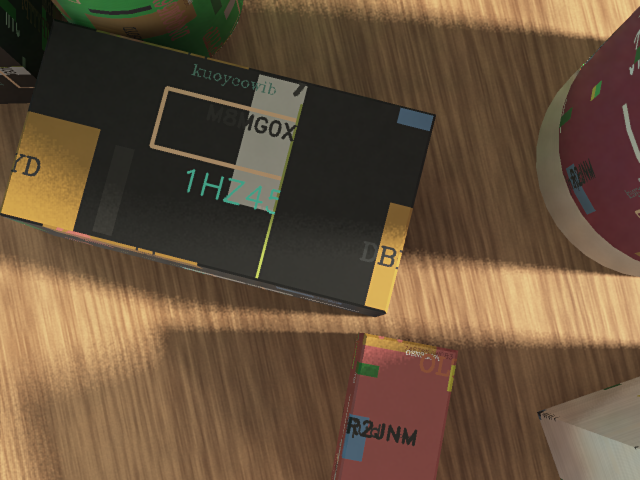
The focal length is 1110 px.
How far back from the lens is the spot at pixel 440,150?
A: 17 centimetres B: 27 centimetres C: 42 centimetres
C
How far back from the lens is the box at 218,168?
A: 34 centimetres B: 265 centimetres C: 68 centimetres D: 134 centimetres
A
How far back from the lens is the spot at pixel 475,387?
A: 41 centimetres B: 12 centimetres C: 76 centimetres D: 22 centimetres
A
How far back from the lens is the spot at pixel 430,274?
A: 41 centimetres B: 26 centimetres C: 67 centimetres D: 108 centimetres
A
How far back from the lens is the spot at pixel 406,137?
A: 17 centimetres B: 34 centimetres
B
How far back from the lens is the spot at pixel 423,191?
A: 83 centimetres B: 10 centimetres C: 21 centimetres D: 42 centimetres
D
camera to the spot at pixel 179,211 distance pls
A: 34 centimetres B: 17 centimetres
A
If I'm looking through this camera, how far away is the spot at pixel 336,286?
A: 34 centimetres B: 9 centimetres C: 5 centimetres D: 17 centimetres
A
